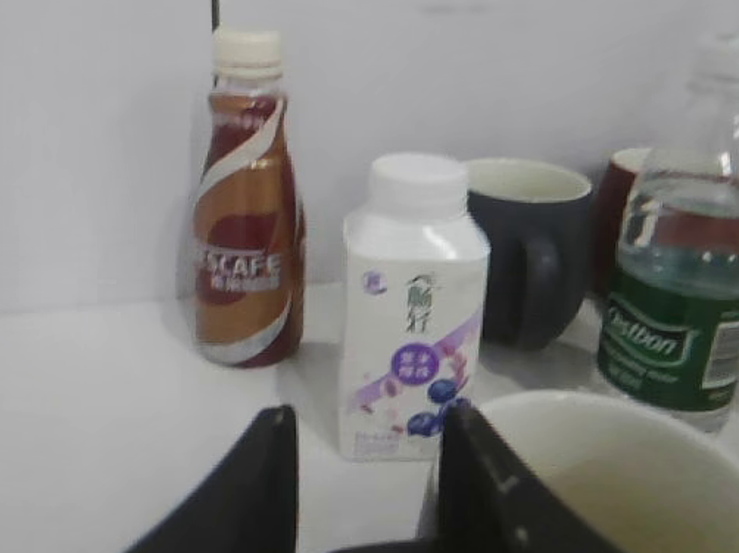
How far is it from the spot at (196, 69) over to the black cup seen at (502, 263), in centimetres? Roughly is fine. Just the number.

19

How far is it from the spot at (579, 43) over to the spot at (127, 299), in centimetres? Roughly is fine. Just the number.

32

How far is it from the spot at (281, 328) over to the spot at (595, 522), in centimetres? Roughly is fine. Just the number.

19

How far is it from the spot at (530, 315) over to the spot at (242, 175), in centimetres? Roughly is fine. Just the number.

15

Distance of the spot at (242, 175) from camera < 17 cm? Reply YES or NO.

NO

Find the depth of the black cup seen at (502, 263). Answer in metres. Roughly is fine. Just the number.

0.37

